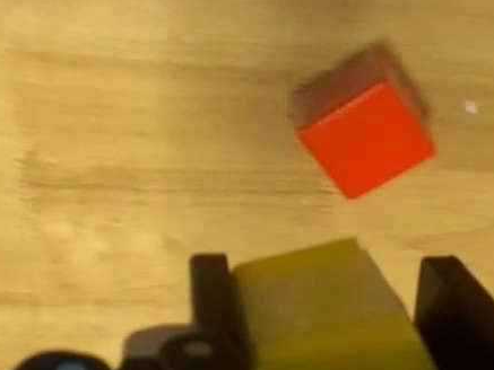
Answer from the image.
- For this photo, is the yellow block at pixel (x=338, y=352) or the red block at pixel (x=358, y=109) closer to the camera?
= yellow block
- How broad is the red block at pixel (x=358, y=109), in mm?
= 48
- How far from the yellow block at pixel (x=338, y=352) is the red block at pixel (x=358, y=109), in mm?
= 198
